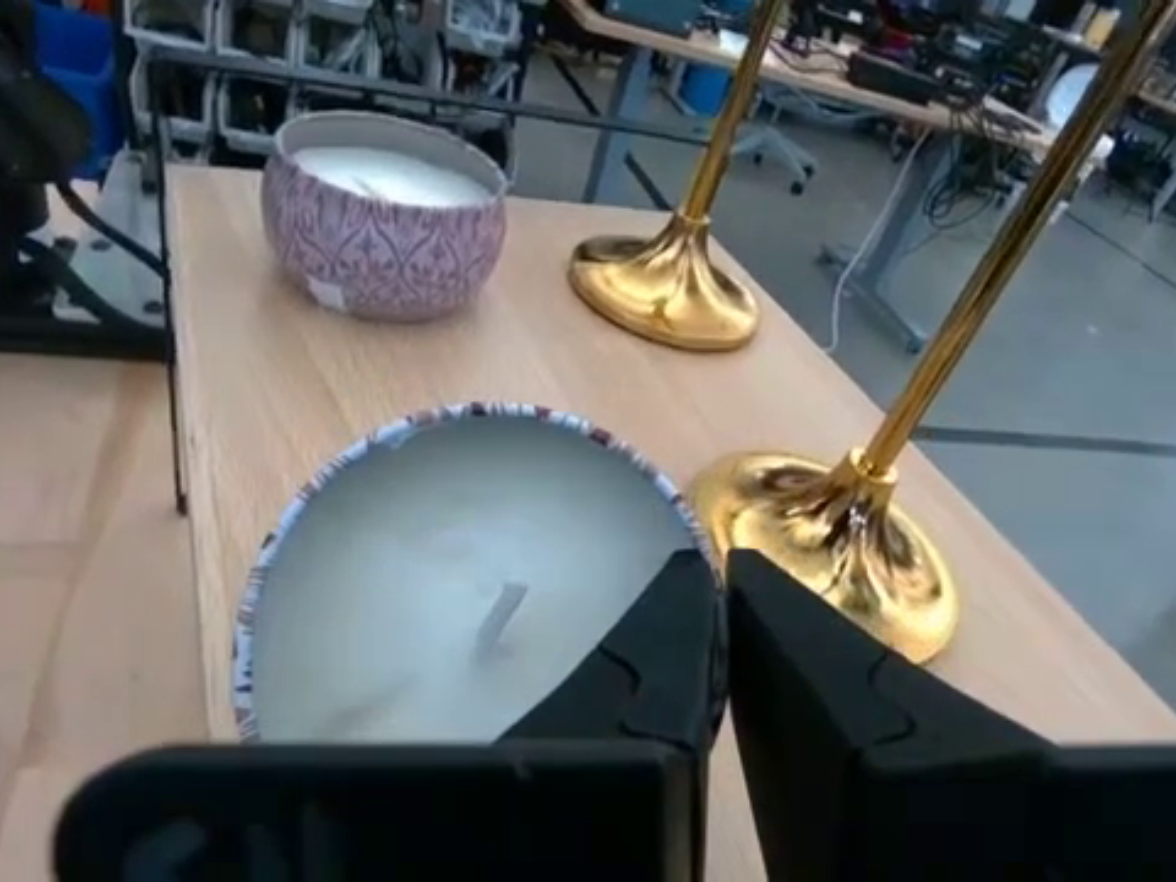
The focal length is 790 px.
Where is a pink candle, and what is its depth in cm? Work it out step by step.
Pixel: (390, 216)
Opposite edges: (262, 188), (500, 247)
Apparent span = √((500 - 262)² + (247 - 188)²) = 245 px
Physical span ≈ 5.9 cm
Distance from the camera = focal length · physical span / apparent span = 790 · 5.9 / 245 = 19.0 cm
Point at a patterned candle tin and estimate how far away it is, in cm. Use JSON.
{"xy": [449, 576], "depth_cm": 11.0}
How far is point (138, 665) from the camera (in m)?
0.268
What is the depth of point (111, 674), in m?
0.263
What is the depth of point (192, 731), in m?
0.257
